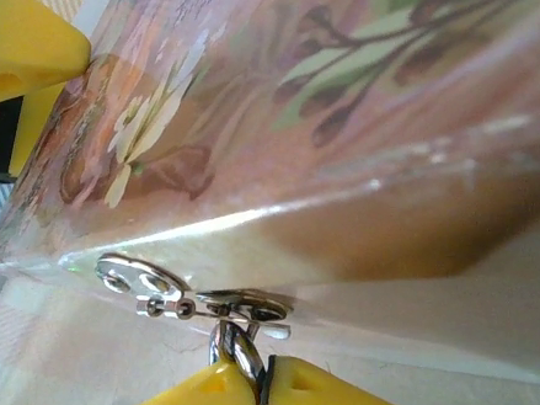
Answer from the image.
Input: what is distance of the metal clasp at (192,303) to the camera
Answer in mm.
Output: 84
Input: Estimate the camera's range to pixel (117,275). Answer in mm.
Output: 78
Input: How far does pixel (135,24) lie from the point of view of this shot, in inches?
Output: 5.2
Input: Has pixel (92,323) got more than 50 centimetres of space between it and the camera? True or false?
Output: false
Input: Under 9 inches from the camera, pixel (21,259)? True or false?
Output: true
